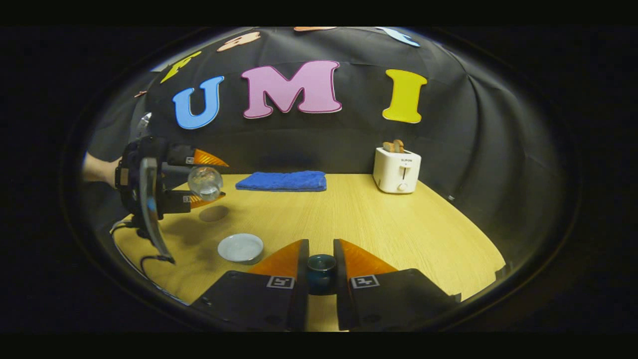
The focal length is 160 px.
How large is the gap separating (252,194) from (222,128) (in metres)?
0.386

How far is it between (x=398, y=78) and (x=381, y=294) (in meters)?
0.740

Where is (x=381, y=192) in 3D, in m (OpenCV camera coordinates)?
(0.215, 0.036, 0.526)

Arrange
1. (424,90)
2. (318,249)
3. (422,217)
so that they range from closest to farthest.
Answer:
(318,249), (422,217), (424,90)

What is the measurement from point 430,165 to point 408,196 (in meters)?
0.324

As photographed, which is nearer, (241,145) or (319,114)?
(319,114)

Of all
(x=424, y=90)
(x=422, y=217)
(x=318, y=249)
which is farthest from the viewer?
(x=424, y=90)

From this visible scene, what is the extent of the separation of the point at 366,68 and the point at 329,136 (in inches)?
14.72

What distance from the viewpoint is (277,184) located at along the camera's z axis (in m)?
0.593

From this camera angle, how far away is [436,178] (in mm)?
672

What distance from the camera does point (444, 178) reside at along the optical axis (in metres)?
0.667

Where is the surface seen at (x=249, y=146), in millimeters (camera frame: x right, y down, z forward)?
(-312, -186, 647)

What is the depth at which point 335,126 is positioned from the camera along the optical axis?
599 millimetres

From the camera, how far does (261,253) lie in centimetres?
25.2

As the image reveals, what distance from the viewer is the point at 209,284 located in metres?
0.166

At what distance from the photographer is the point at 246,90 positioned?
50.4 centimetres

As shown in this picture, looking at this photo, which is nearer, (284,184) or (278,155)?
(284,184)

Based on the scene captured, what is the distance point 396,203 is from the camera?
1.460ft

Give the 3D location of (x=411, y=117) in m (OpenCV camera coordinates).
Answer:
(0.387, -0.318, 0.540)

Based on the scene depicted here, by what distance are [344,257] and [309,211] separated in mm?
333

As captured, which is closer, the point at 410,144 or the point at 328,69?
the point at 328,69

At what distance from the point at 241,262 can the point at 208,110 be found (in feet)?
2.368

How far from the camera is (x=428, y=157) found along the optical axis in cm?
62.0
